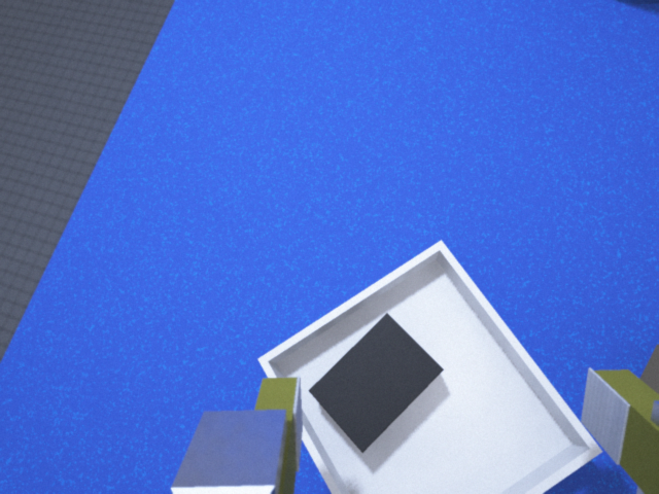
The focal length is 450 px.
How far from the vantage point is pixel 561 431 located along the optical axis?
188 millimetres

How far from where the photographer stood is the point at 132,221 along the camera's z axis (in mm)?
245

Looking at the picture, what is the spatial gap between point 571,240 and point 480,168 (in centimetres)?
5.5

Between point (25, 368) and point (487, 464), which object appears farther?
point (25, 368)

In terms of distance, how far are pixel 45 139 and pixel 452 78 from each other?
1.08 m

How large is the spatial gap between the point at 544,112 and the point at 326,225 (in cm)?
12.7

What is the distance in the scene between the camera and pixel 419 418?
0.644ft

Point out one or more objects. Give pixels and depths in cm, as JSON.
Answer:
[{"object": "tray", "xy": [459, 415], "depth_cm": 19.5}, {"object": "block", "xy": [375, 382], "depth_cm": 18.5}]

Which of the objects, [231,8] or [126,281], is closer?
[126,281]

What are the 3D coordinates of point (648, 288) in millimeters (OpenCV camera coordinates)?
(143, 19, 203)

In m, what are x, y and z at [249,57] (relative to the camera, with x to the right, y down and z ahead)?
(-0.047, -0.113, 0.267)

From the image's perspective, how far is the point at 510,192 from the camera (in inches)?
8.79

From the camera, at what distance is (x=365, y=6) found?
0.27m

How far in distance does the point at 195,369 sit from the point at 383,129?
15.7 cm

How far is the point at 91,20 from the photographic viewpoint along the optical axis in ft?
3.70

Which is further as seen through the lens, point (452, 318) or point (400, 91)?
point (400, 91)

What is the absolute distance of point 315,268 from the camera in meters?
0.23

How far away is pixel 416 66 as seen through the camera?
0.25 metres
